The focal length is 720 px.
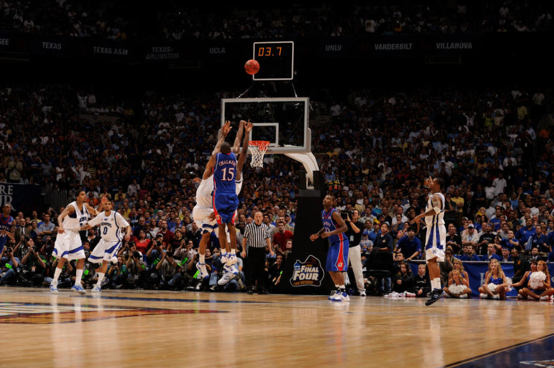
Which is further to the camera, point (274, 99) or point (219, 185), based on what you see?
point (274, 99)

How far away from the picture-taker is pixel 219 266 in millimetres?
17281

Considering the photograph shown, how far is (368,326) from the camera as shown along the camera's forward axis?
7.93 metres

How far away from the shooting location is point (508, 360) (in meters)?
5.39

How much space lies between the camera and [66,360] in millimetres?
4984

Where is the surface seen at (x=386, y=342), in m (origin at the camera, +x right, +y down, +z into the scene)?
(0.99, 1.42, 6.44)

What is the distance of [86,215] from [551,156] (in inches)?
576

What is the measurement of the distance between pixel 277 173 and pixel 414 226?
8.36 m

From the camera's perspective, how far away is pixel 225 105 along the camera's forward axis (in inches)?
643

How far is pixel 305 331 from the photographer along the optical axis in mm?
7324

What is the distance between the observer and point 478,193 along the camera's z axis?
2067 centimetres

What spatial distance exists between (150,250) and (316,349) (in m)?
13.1

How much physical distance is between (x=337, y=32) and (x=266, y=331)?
75.1ft

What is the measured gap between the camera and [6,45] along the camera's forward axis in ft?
90.2

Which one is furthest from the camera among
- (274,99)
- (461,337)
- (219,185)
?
(274,99)

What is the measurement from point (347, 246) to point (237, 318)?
5427mm

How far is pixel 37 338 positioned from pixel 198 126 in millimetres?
22140

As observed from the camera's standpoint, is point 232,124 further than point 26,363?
Yes

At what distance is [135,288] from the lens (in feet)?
59.7

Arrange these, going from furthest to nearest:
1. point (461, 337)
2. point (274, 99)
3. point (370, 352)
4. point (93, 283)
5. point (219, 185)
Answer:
point (93, 283) > point (274, 99) > point (219, 185) > point (461, 337) > point (370, 352)

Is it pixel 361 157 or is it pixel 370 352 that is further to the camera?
pixel 361 157

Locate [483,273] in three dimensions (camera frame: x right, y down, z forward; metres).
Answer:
(4.59, 1.99, 15.92)

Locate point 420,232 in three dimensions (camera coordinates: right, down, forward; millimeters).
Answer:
(3544, 1188, 17672)
